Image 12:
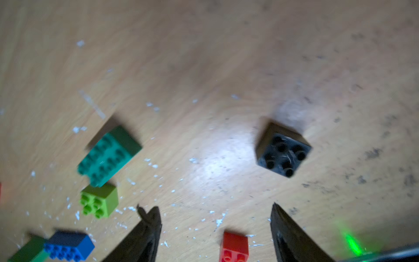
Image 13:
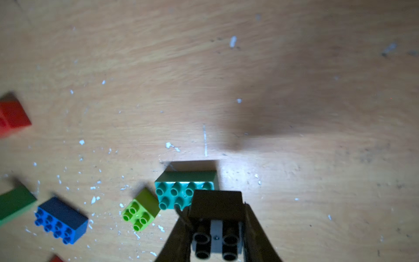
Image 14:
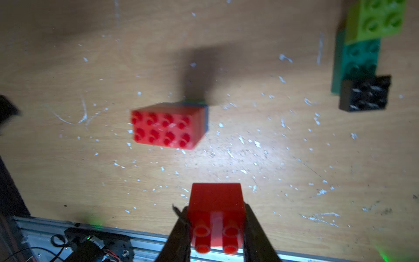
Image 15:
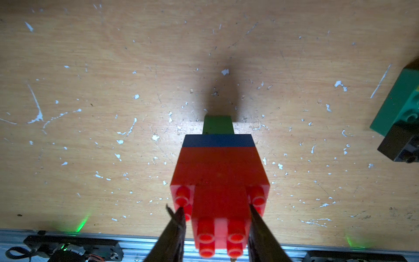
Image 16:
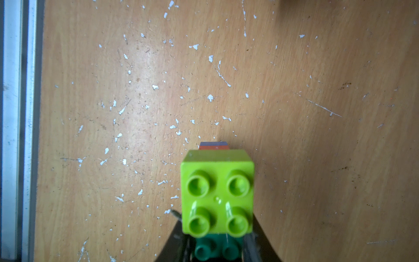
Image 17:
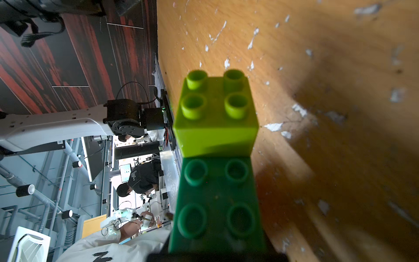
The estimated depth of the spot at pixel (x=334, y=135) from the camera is 61 mm.
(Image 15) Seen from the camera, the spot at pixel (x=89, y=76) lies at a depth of 155 mm.
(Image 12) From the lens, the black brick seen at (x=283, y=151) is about 114 mm away.
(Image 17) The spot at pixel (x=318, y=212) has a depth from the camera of 71 mm.
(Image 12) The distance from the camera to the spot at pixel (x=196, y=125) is 137 mm.
